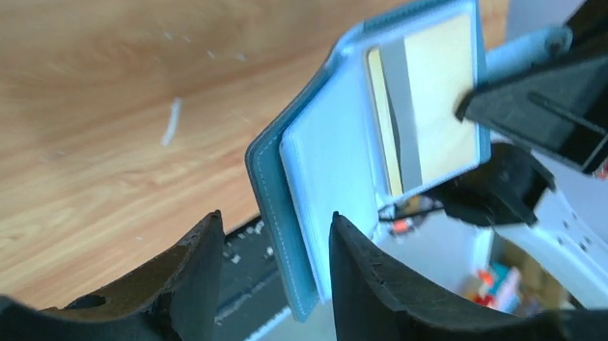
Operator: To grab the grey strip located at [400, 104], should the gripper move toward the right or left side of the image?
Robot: right
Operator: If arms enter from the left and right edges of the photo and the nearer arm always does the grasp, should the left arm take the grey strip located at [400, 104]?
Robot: no
